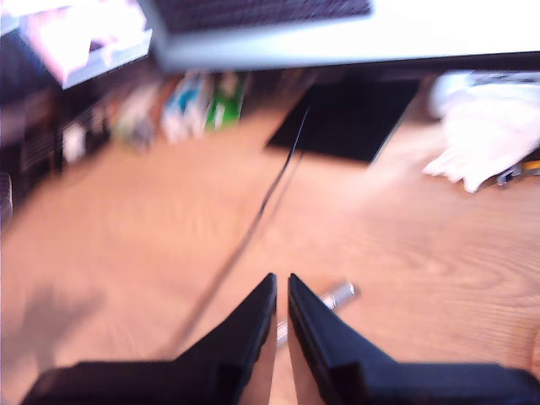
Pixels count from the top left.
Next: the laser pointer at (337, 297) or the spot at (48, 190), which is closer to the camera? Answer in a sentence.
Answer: Between the laser pointer at (337, 297) and the spot at (48, 190), the one that comes first in depth is the laser pointer at (337, 297).
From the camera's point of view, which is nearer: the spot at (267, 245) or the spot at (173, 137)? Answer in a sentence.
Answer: Of the spot at (267, 245) and the spot at (173, 137), nearest the camera position is the spot at (267, 245).
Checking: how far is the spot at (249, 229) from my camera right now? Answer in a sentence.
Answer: The z-distance from the camera to the spot at (249, 229) is 48.1 centimetres.
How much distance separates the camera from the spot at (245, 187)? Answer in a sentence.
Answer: The spot at (245, 187) is at a depth of 54.3 centimetres.
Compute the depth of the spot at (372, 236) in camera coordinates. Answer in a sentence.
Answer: The spot at (372, 236) lies at roughly 40.2 centimetres from the camera.
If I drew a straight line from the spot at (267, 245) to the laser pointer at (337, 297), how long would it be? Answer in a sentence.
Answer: Measured in 3D, the distance from the spot at (267, 245) to the laser pointer at (337, 297) is 12.1 centimetres.
